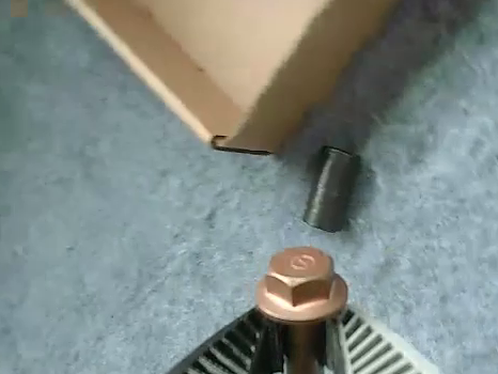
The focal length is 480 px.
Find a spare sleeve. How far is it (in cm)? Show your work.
Location: (333, 186)
Endpoints: (321, 230), (342, 148)
Size in pixels = sqrt((342 - 321)**2 + (230 - 148)**2) = 85 px
Real size ~ 3.5 cm
Depth = focal length * real size / size in pixels = 480 * 3.5 / 85 = 19.8 cm
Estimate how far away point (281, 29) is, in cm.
21.5
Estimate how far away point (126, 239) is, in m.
0.268
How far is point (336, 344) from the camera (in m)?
0.106
